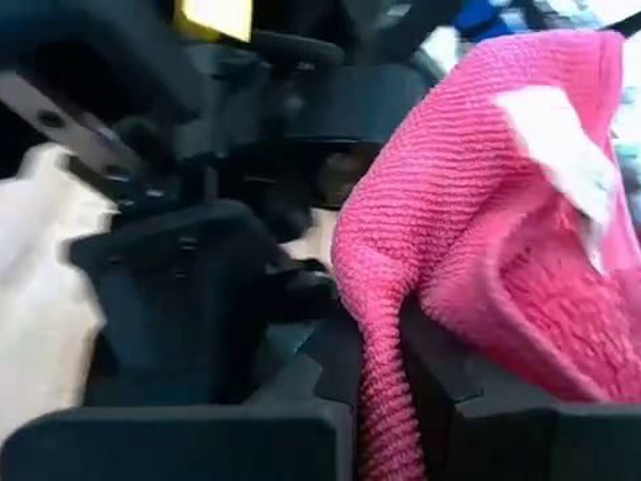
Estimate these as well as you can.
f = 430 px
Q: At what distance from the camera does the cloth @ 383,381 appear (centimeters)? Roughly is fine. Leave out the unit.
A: 8
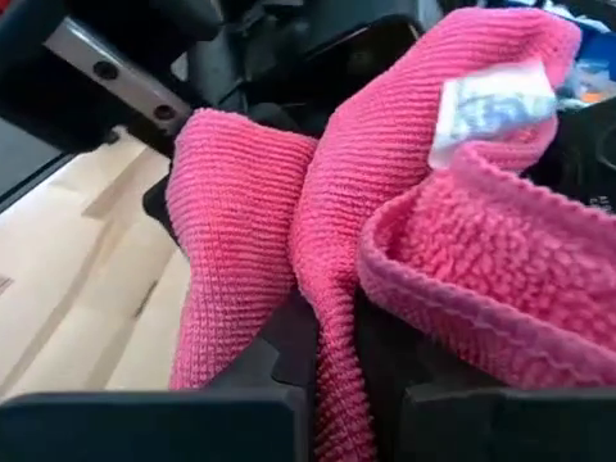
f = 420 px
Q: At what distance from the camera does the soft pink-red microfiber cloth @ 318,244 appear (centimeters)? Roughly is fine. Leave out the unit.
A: 9
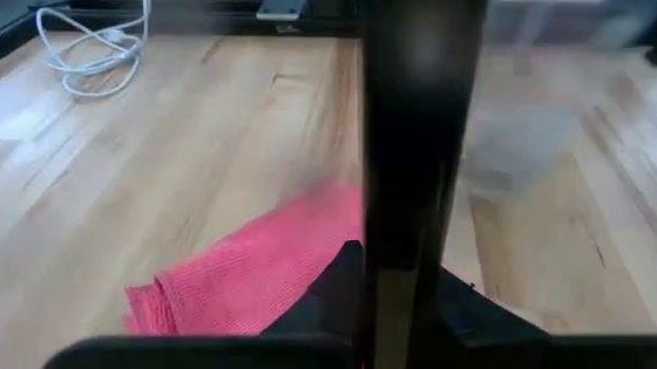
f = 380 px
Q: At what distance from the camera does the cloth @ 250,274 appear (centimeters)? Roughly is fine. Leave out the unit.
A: 21
